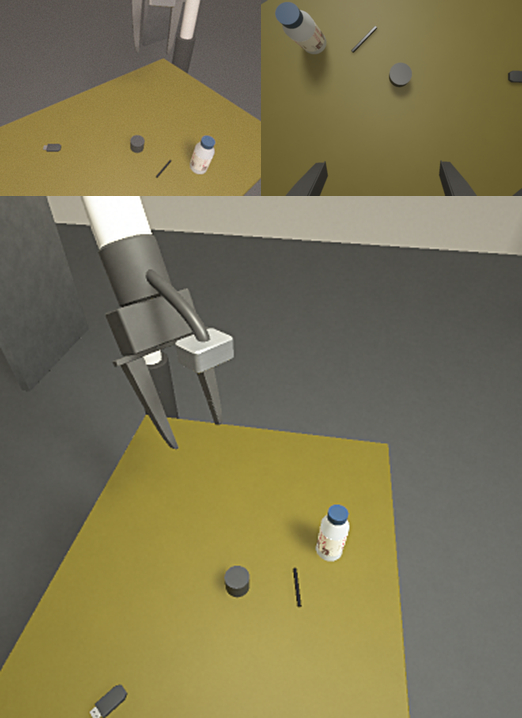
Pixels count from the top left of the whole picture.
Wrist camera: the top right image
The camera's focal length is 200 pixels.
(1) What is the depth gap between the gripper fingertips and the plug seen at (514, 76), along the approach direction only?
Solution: roughly 25.7 cm
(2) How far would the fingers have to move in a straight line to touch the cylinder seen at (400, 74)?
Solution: roughly 22.8 cm
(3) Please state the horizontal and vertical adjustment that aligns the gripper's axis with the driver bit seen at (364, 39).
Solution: left by 4.5 cm, up by 4.7 cm
